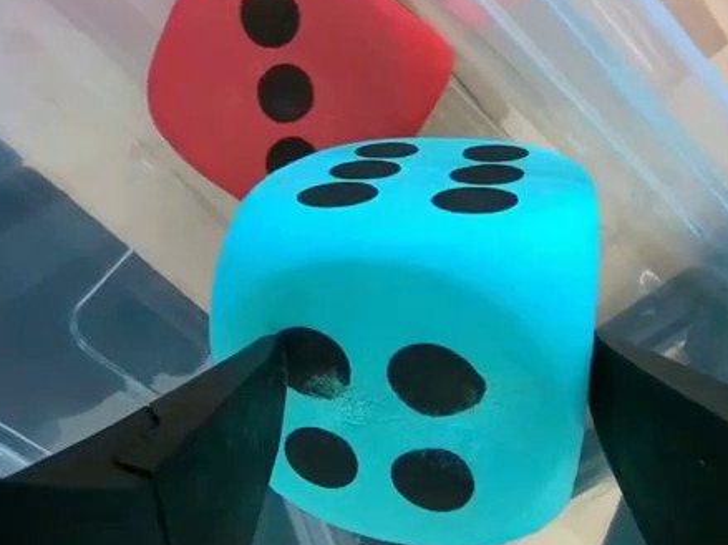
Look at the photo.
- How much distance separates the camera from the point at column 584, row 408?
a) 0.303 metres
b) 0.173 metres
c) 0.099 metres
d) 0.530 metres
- c
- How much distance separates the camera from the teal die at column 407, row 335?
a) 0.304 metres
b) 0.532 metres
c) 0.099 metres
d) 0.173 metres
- c
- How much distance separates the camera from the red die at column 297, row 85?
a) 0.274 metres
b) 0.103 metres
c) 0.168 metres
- c
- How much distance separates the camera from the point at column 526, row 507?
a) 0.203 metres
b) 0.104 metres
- b
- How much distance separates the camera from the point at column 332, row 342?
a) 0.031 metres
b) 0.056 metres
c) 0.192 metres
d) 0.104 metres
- d
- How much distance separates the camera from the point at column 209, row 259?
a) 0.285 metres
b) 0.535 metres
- a
